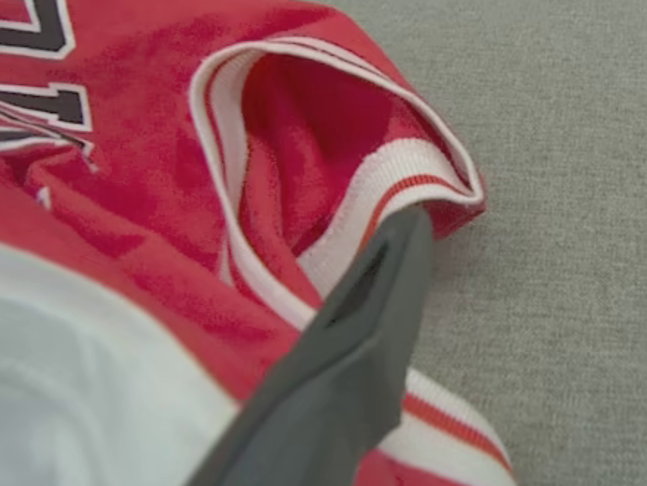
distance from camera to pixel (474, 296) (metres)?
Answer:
About 0.190 m
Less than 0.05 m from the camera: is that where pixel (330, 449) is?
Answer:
No
